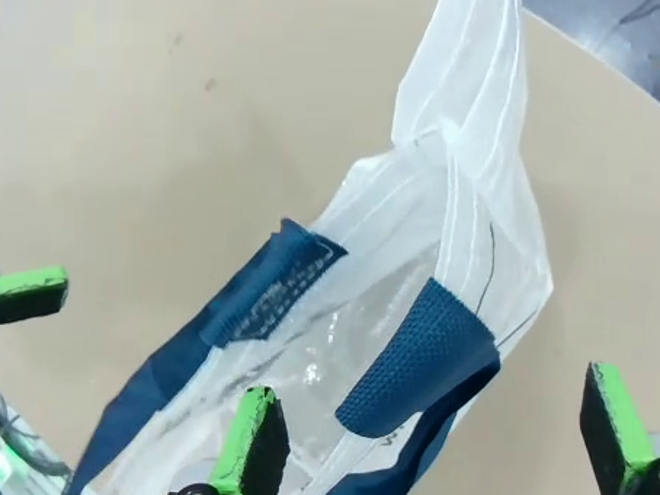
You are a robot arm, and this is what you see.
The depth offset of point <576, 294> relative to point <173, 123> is -3 in.
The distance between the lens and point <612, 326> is 14 in.
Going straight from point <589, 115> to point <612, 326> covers 7 in.
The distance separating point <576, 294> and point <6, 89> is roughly 24 in.
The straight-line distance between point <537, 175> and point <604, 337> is 5 in.
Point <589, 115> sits 14 in from the camera.
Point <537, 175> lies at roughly 15 in from the camera.
